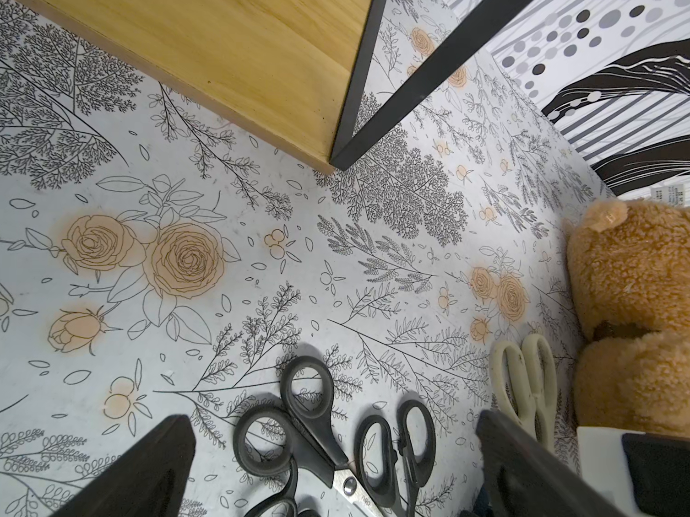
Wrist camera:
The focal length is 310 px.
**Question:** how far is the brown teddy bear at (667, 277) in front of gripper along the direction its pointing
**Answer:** 16.2 cm

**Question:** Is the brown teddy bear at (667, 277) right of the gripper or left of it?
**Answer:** Right

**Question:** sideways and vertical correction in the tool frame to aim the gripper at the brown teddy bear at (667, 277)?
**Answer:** Right: 28.7 cm / down: 4.9 cm

